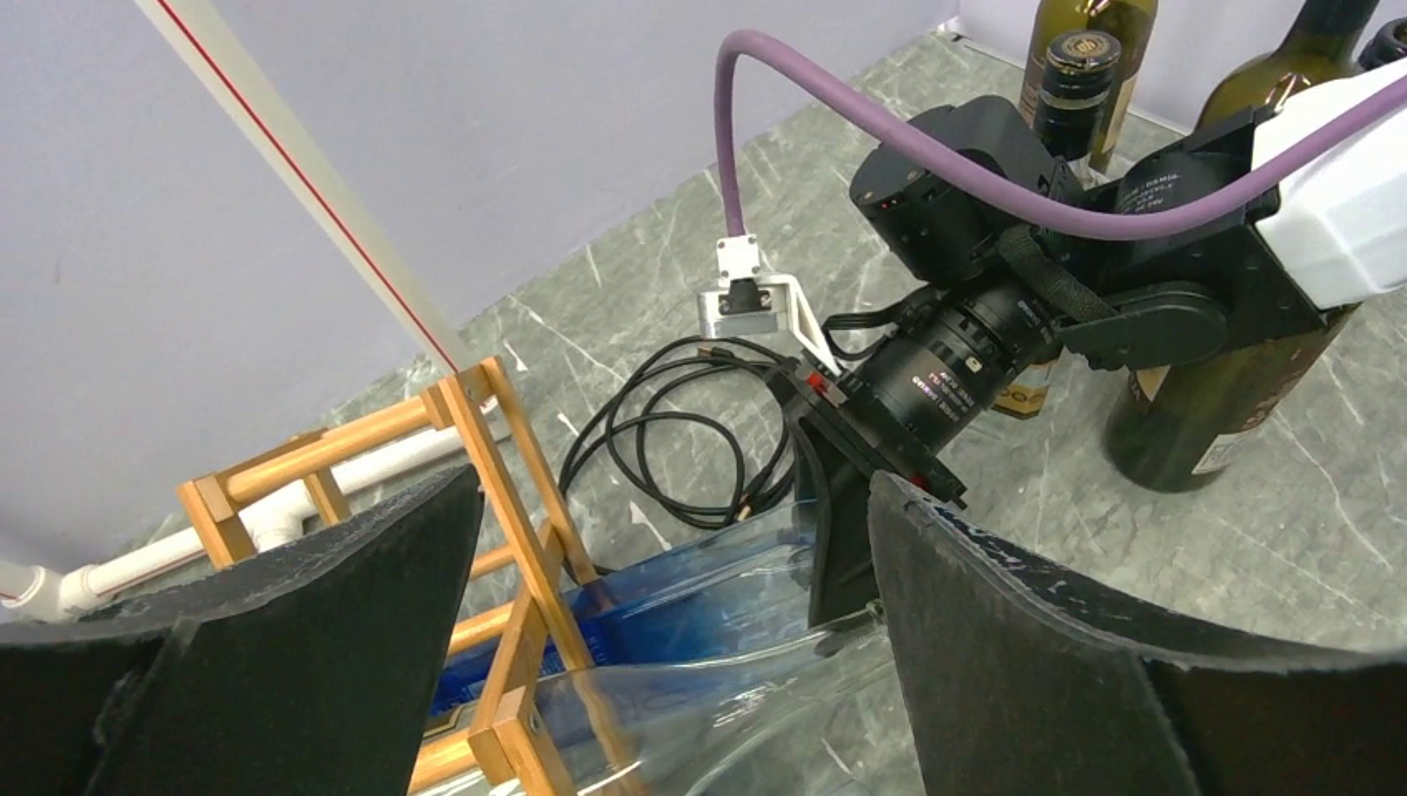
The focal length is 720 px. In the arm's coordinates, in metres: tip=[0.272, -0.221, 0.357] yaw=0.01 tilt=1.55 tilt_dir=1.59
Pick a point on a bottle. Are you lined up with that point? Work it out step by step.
Bottle: pixel (1193, 407)
Spot straight below the gripper: (791, 786)
Offset right in the image: about 0.241 m
Offset up in the image: about 0.164 m
Image right, in the arm's axes = (cos(yaw), sin(yaw)) = (cos(0.01), sin(0.01)) = (1.000, 0.010)
Image up, in the arm's axes = (-sin(yaw), cos(yaw)) = (-0.010, 1.000)
Move = offset right * image right + offset up * image up = 0.241 * (1.000, 0.010) + 0.164 * (-0.010, 1.000) = (0.239, 0.166) m
New position = tip + move = (0.272, -0.221) + (0.239, 0.166) = (0.511, -0.055) m
Length of the move = sqrt(0.239^2 + 0.166^2) = 0.291 m
Lined up (within 0.02 m)? 0.291 >= 0.02, so no
